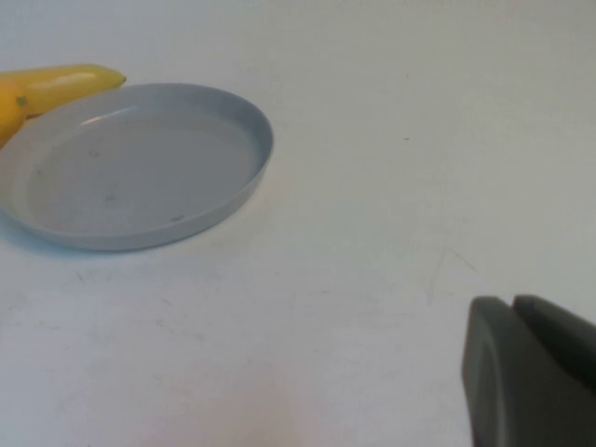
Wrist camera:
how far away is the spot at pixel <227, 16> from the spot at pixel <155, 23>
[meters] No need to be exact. 0.07 m
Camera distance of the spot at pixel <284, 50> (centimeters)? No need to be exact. 53 cm
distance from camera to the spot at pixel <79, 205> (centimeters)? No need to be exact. 36 cm
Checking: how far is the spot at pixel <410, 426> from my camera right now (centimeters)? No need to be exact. 24 cm
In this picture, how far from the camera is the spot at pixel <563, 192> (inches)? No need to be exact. 14 in
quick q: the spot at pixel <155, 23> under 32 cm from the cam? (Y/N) N
